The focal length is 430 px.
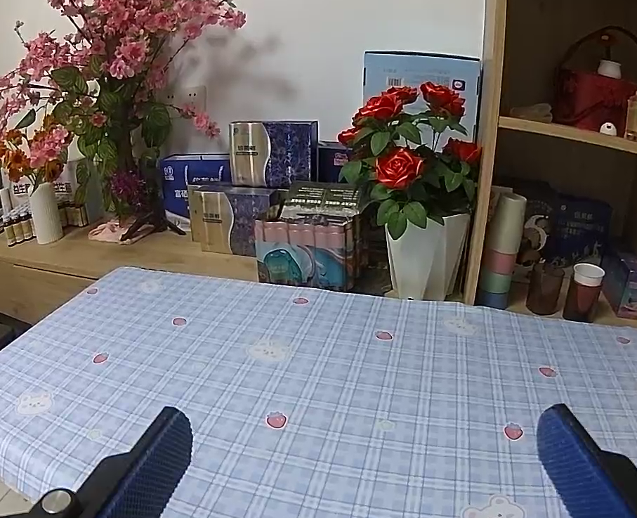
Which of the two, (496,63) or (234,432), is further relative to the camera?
(496,63)

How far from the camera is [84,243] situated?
4.053ft

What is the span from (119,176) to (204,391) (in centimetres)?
90.7

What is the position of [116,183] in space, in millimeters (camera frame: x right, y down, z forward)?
(-622, -238, 1213)

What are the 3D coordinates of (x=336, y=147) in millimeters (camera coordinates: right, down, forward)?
(42, -279, 1058)

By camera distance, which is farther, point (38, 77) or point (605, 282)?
point (38, 77)

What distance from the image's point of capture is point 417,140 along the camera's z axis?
2.220 feet

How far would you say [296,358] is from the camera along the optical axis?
641mm

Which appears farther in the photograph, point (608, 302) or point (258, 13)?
point (258, 13)

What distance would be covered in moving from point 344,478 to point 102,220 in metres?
1.302

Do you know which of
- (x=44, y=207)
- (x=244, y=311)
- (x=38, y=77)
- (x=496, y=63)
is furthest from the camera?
(x=44, y=207)

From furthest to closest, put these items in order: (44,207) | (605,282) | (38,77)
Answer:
(44,207)
(38,77)
(605,282)

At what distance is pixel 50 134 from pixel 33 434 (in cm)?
72.3

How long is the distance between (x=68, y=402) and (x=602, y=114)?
1.095m

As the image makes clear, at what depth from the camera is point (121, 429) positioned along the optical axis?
484mm

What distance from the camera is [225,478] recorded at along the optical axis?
1.394ft

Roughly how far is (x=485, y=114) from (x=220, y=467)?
69.9 cm

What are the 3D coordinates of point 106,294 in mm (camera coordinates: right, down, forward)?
(-454, 67, 843)

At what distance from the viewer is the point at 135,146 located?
4.174ft

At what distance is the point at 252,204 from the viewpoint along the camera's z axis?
40.82 inches

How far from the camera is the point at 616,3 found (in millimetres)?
720

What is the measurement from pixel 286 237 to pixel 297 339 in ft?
0.814

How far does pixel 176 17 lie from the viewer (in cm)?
87.3
